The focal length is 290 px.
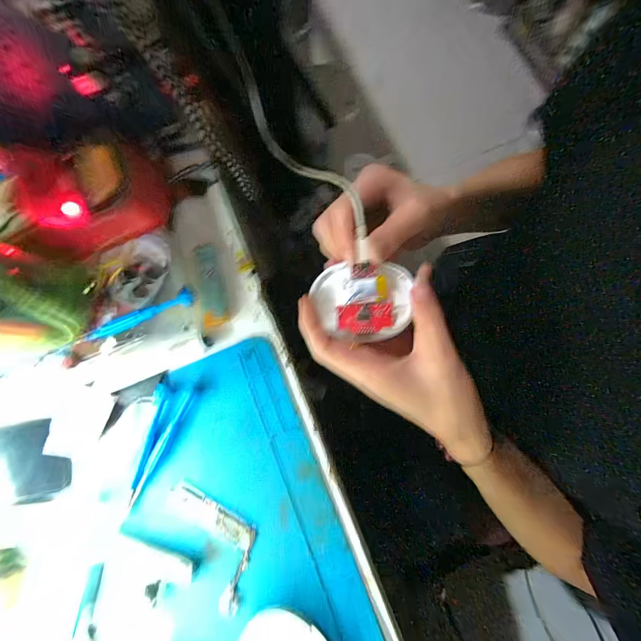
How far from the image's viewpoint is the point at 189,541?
25.0 cm

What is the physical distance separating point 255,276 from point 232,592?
27.6 centimetres

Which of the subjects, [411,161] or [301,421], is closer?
[301,421]

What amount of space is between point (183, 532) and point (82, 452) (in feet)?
0.384

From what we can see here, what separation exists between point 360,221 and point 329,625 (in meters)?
0.324

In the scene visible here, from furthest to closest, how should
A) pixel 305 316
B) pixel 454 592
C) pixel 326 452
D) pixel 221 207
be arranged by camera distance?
pixel 454 592, pixel 221 207, pixel 326 452, pixel 305 316

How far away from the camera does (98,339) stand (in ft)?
0.813

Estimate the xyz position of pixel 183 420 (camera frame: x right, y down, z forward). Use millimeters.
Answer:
(-124, 91, 264)

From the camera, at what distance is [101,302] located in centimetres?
25.8

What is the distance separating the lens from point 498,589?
742mm

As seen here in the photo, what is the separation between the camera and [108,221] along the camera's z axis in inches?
9.84

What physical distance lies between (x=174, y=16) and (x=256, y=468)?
60.4 centimetres

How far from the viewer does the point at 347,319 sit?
23.1cm

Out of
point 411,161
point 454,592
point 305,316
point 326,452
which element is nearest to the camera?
point 305,316

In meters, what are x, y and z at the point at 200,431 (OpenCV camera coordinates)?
(-0.110, 0.101, 0.263)

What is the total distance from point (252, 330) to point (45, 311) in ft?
0.513

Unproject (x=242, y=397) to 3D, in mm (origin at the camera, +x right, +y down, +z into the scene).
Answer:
(-72, 71, 268)

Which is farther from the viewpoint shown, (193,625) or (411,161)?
(411,161)

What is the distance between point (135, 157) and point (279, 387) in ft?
0.814

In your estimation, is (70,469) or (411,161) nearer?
(70,469)

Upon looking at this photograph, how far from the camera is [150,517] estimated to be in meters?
0.252

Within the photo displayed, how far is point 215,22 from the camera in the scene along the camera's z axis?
0.439m

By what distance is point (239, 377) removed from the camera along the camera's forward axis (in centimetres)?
27.0
